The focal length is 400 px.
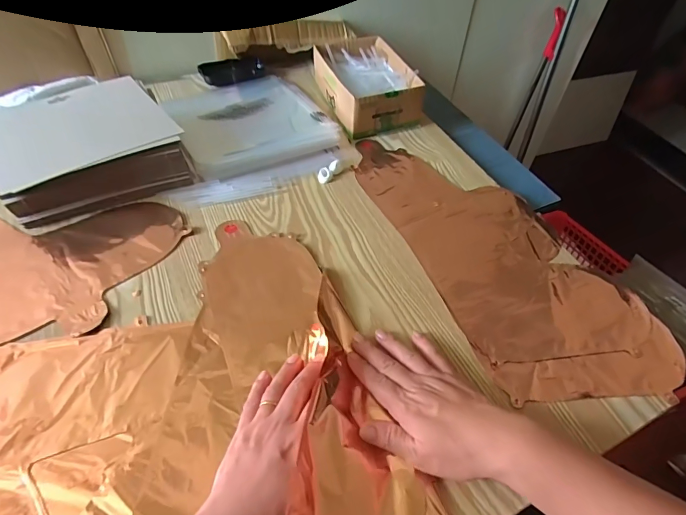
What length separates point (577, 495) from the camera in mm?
267

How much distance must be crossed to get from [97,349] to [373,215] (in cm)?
34.0

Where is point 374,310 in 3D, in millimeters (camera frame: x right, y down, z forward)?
(35, 58, 440)

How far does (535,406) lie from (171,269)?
16.32 inches

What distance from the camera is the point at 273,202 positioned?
55.0 centimetres

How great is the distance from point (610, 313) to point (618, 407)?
0.12m

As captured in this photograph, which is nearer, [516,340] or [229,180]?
[516,340]

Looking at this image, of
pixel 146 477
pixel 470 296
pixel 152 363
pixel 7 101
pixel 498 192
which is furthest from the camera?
pixel 7 101

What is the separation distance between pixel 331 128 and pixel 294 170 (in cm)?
10.7

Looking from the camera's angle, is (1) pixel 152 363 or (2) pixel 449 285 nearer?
(1) pixel 152 363

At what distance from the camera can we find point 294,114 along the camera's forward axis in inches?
26.38

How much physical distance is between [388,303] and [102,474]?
29.5cm

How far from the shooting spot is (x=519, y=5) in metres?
1.04

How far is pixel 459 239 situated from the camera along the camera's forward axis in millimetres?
505

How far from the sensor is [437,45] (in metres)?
0.97

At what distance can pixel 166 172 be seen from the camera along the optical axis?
0.54m

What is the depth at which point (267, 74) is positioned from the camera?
0.76m

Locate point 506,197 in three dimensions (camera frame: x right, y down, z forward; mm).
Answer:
(233, -85, 554)

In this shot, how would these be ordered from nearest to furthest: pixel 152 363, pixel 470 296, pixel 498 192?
pixel 152 363, pixel 470 296, pixel 498 192

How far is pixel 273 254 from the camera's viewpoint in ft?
1.59

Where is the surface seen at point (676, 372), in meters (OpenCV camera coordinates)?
(0.348, 0.120, 0.394)

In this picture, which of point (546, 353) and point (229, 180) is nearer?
point (546, 353)

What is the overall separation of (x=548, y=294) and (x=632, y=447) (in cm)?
44.8
